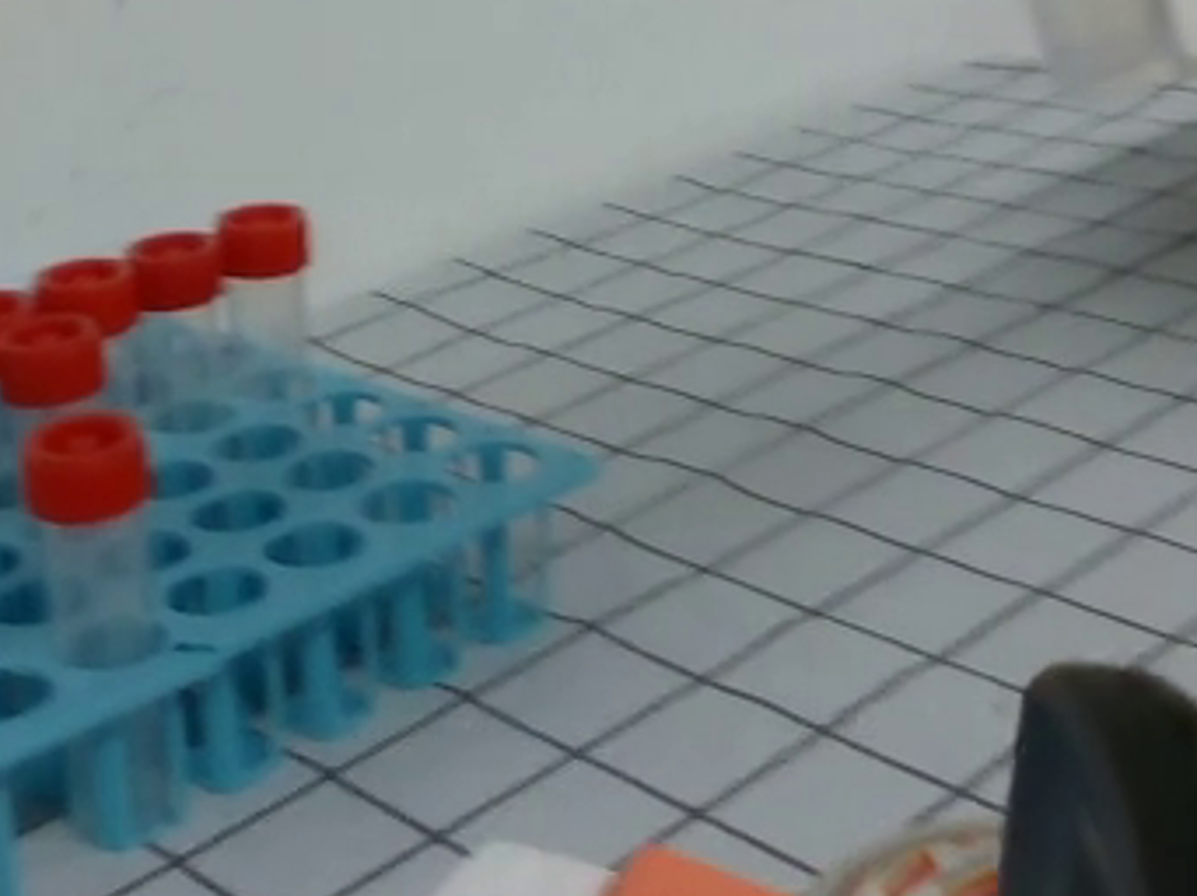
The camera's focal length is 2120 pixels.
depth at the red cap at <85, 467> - 0.476 m.
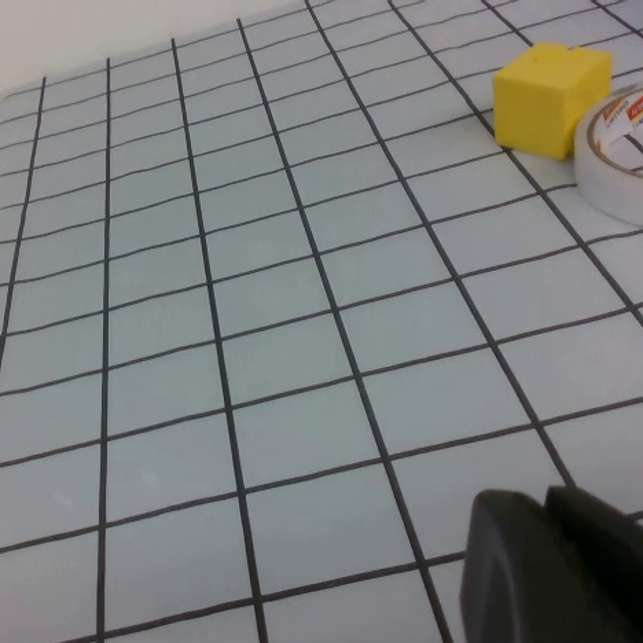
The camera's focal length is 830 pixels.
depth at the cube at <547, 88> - 0.351 m.
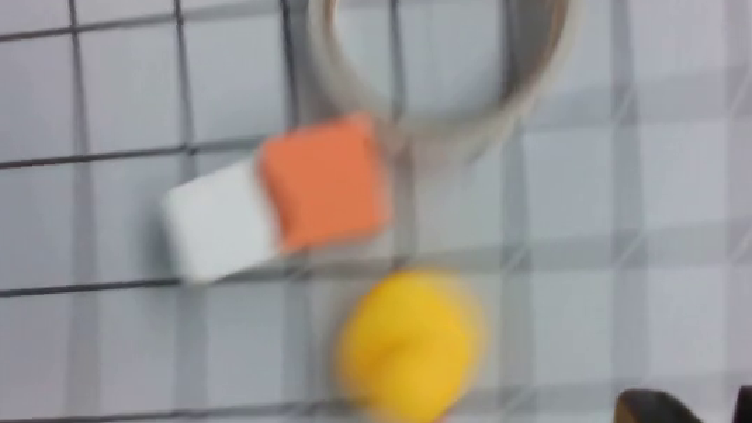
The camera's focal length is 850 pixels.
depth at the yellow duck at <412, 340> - 0.283 m.
